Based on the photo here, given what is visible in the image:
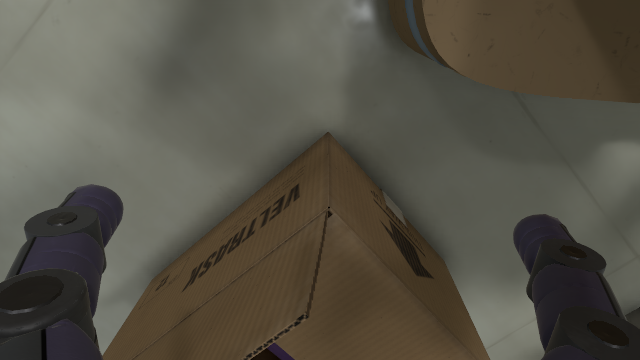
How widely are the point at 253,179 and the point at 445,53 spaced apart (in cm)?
34.0

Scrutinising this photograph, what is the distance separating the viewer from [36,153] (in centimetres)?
56.5

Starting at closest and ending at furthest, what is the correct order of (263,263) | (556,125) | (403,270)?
(263,263), (403,270), (556,125)

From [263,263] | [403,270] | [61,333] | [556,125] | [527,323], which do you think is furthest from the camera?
[527,323]

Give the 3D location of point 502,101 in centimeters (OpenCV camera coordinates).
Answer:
(24.0, -10.3, 52.6)

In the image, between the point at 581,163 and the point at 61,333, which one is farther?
the point at 581,163

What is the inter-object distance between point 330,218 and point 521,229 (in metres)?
0.216

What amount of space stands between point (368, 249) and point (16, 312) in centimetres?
29.5

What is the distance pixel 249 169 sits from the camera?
56.9 centimetres

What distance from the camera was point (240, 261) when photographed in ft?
1.281

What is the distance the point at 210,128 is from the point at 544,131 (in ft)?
1.488

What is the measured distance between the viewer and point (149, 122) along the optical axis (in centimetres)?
54.5

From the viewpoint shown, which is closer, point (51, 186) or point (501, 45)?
point (501, 45)

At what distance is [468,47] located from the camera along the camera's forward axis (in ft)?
1.025

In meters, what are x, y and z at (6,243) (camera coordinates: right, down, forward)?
(-0.490, 0.099, 0.625)

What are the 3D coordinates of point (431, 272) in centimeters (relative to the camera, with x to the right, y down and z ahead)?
(13.6, 11.3, 48.8)

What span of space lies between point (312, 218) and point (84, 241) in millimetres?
246

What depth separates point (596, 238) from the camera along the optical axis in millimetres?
604

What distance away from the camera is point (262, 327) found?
0.229m

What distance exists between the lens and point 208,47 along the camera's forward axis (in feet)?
1.658

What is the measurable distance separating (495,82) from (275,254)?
0.228 metres

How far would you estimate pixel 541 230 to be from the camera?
12.4 cm
